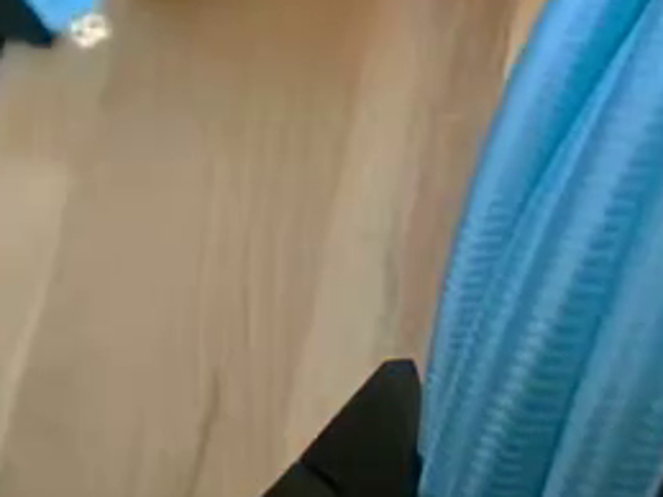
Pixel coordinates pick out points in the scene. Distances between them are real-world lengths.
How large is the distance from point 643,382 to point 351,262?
0.714ft

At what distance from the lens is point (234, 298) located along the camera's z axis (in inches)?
10.94

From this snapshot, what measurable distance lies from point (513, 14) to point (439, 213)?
0.07 meters

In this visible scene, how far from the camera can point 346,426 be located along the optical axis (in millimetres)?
81

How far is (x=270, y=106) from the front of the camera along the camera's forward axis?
0.29 meters

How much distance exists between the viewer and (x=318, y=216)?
0.912 feet

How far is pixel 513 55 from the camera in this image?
0.27 meters

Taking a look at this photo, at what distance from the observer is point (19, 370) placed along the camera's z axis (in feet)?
0.94

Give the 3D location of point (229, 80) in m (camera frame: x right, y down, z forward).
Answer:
(-0.036, -0.060, 0.295)

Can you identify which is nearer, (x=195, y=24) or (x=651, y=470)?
(x=651, y=470)

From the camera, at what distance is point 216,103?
0.966 ft

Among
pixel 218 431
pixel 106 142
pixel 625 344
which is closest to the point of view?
pixel 625 344

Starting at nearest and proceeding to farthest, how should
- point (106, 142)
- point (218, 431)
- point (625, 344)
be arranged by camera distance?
point (625, 344) → point (218, 431) → point (106, 142)

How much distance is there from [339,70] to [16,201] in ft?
0.41

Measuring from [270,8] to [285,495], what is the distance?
255mm

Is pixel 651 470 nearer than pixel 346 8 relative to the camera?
Yes

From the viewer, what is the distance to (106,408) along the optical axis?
0.28 m

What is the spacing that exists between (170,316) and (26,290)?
0.179ft

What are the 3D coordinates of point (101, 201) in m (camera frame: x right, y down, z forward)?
(-0.081, -0.017, 0.295)

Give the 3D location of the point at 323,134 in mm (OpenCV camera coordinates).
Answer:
(-2, -39, 284)

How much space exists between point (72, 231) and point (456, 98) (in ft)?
0.47

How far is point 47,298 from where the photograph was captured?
291 millimetres
